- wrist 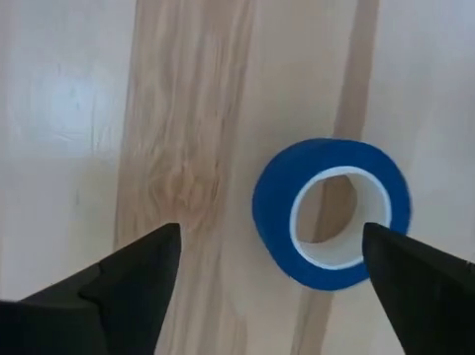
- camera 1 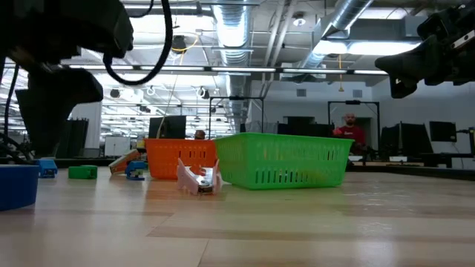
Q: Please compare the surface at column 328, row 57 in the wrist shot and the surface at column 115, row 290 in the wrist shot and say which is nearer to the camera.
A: surface at column 115, row 290 in the wrist shot
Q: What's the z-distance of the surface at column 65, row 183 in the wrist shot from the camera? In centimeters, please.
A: 13.2
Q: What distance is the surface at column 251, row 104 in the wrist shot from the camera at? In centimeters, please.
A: 13.7
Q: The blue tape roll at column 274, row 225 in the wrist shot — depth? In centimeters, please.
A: 12.6
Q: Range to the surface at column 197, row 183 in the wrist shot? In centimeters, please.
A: 14.0
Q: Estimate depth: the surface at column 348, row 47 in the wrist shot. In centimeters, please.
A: 13.9
